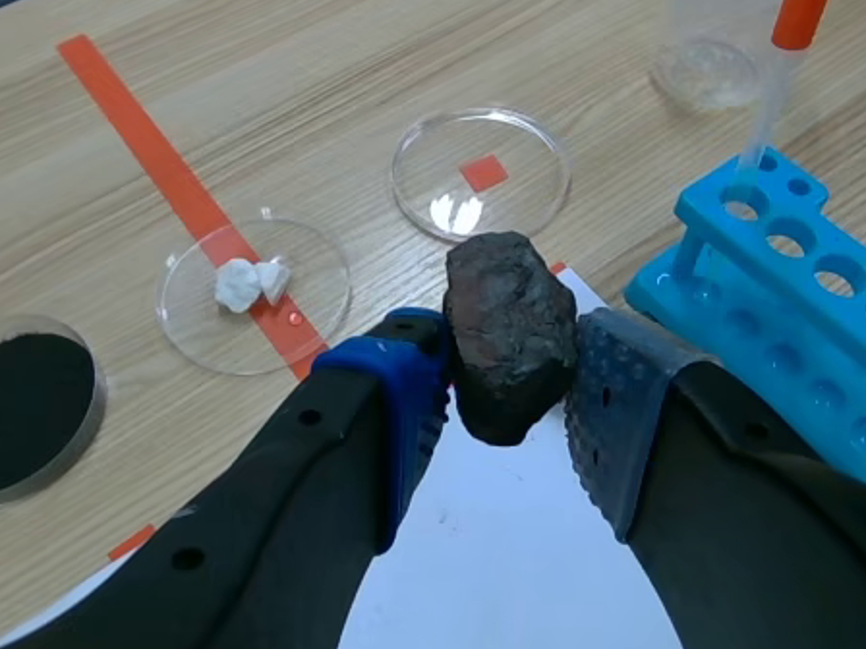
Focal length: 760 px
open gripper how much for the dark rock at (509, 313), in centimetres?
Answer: 2.3 cm
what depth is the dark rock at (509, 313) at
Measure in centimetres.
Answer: 14.2 cm
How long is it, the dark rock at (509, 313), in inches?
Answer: 1.5 in
